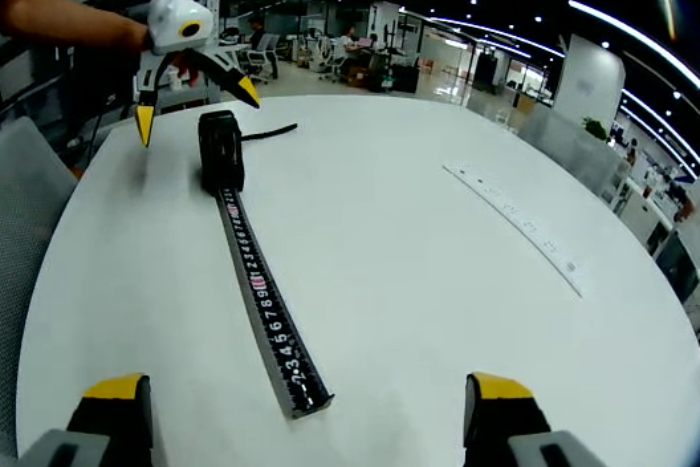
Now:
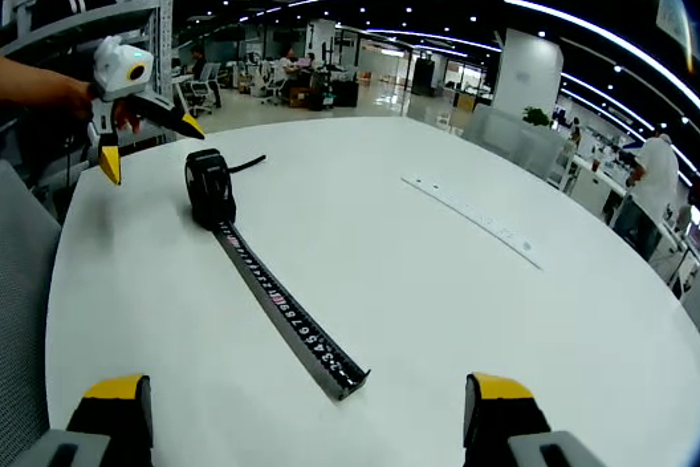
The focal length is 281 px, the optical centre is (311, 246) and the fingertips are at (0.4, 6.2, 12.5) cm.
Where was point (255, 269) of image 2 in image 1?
[245, 245]
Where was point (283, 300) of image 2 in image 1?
[263, 285]
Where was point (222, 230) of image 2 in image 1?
[224, 197]
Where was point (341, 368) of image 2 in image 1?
[304, 381]
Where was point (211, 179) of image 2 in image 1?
[218, 142]
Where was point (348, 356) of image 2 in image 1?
[315, 369]
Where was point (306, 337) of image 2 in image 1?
[276, 335]
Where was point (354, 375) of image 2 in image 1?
[317, 394]
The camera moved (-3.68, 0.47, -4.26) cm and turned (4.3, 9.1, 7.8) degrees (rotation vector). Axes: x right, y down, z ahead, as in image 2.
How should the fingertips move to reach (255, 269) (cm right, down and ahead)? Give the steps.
Same point in image 1: (245, 245)
Lens distortion: small
Without the rotation = (245, 245) rotated by (-4.3, -9.1, -7.8) degrees = (197, 279)
Disparity in x = 197 - 255 = -58 px
Pixels from centre = 197 - 311 = -114 px
Depth = (focal length * move right - pixels from centre * move ahead) / disparity = (281 * (-3.68) - (-114) * (-4.26)) / (-58) = (-1034.08 - 485.64) / (-58) = -1519.72 / (-58) = 26.2 cm
Right of the camera ~ -5.4 cm
Down from the camera ~ 2.2 cm
Offset = (right, down, depth) - fingertips = (-5.4, 2.2, 26.2) - (0.4, 6.2, 12.5) = (-5.8, -4.0, 13.7) cm
Would closing now pinch that exact spot? no
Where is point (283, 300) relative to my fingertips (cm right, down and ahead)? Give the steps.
Same point in image 1: (263, 285)
Lens distortion: small
Without the rotation = (263, 285) rotated by (-4.3, -9.1, -7.8) degrees = (222, 318)
Disparity in x = 222 - 283 = -61 px
Pixels from centre = 222 - 311 = -89 px
Depth = (focal length * move right - pixels from centre * move ahead) / disparity = (281 * (-3.68) - (-89) * (-4.26)) / (-61) = (-1034.08 - 379.14) / (-61) = -1413.22 / (-61) = 23.2 cm
Right of the camera = (x - centre x) * depth / focal length = (283 - 311) * 23.2 / 281 = -2.3 cm
Down from the camera = (y - centre y) * depth / focal length = (300 - 246) * 23.2 / 281 = 4.5 cm
Offset = (right, down, depth) - fingertips = (-2.3, 4.5, 23.2) - (0.4, 6.2, 12.5) = (-2.7, -1.7, 10.7) cm
Would closing now pinch that exact spot? no
